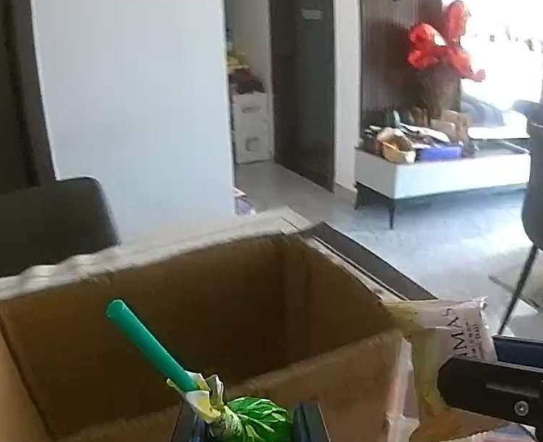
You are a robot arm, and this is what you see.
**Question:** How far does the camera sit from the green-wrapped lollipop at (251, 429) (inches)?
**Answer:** 4.2

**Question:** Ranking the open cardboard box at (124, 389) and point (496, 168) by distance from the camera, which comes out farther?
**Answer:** point (496, 168)

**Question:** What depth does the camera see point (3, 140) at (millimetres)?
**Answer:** 1320

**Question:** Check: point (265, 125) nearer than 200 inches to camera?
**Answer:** yes

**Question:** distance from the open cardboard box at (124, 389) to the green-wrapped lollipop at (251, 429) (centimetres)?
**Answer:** 26.3

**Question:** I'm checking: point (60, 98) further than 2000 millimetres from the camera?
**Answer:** no

